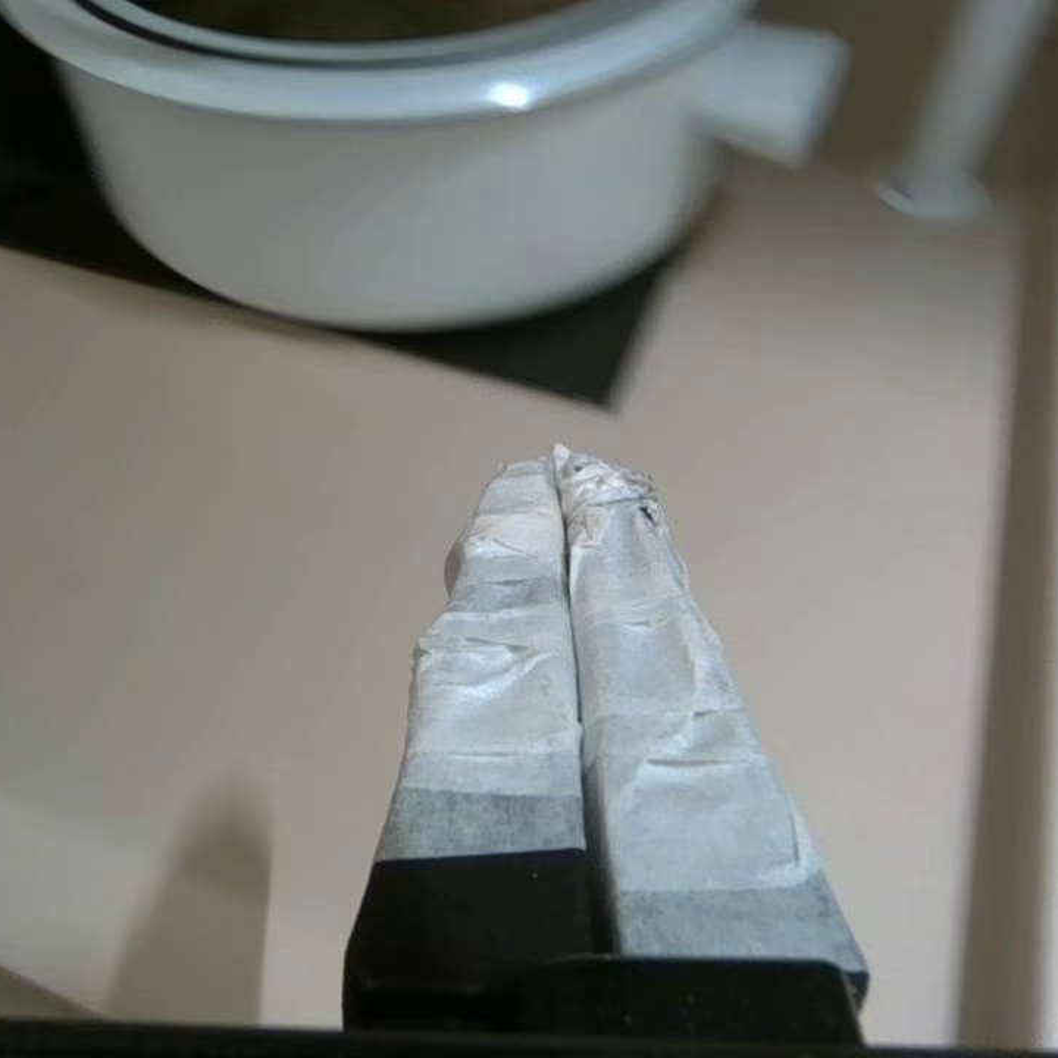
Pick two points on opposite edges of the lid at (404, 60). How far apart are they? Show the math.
Real size: about 23.5 cm
Opposite edges: (60, 60), (682, 60)
Size in pixels = 682 - 60 = 622 px
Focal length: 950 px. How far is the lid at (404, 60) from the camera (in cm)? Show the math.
Depth = focal length * real size / size in pixels = 950 * 23.5 / 622 = 35.9 cm
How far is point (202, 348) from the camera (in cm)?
43.2
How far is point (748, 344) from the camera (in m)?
0.423
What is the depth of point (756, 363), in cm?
41.6
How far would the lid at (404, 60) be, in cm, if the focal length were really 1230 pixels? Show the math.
Depth = focal length * real size / size in pixels = 1230 * 23.5 / 622 = 46.5 cm
